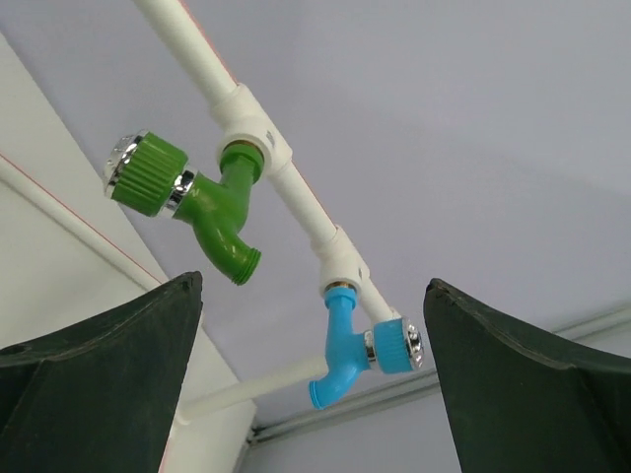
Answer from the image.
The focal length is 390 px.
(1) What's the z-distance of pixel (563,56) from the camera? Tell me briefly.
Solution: Depth: 51.1 cm.
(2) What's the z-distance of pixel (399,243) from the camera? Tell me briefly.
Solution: Depth: 63.1 cm.
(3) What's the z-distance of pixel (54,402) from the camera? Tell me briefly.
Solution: Depth: 6.7 cm.
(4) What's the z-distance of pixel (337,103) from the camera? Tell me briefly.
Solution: Depth: 57.4 cm.
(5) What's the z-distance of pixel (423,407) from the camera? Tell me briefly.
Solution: Depth: 65.4 cm.
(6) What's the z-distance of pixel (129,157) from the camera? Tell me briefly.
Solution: Depth: 17.3 cm.
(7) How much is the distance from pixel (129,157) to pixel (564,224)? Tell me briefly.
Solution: ~61.8 cm
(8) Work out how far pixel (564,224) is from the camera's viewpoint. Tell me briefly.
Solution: Estimated at 58.3 cm.
